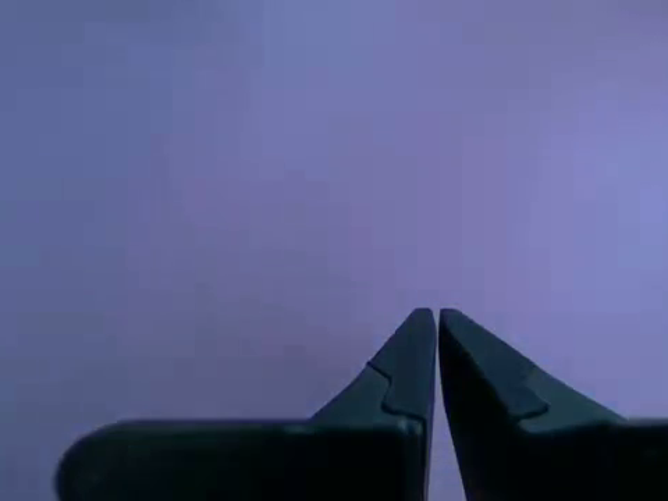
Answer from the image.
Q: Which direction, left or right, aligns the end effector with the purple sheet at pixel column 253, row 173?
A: Left, as far as I can tell.
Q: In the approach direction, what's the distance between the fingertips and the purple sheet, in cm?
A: Still 3.7cm.
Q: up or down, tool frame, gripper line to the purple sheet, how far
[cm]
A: Around 3.3cm up, I think.
